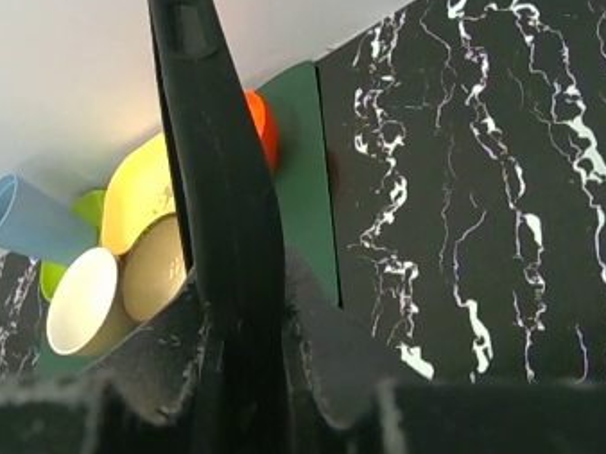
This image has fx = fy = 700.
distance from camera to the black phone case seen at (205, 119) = 10.7 cm
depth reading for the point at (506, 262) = 50.2 cm
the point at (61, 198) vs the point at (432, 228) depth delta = 37.4 cm
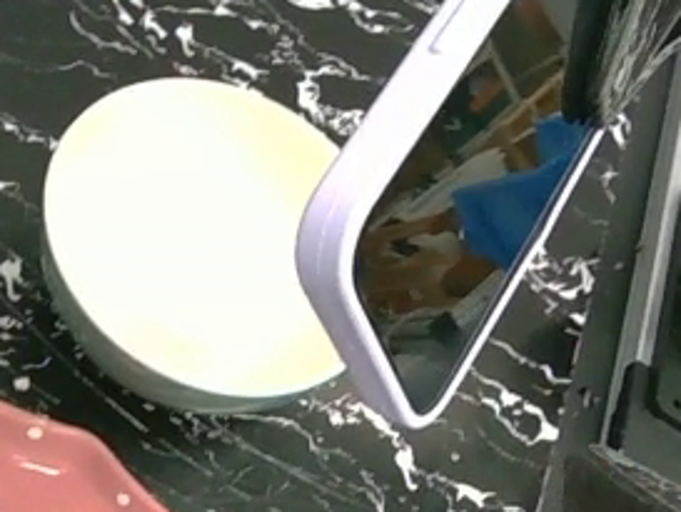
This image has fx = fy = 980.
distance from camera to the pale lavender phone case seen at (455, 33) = 18.7 cm
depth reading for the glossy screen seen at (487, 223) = 22.0 cm
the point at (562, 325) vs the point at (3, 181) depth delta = 11.7 cm
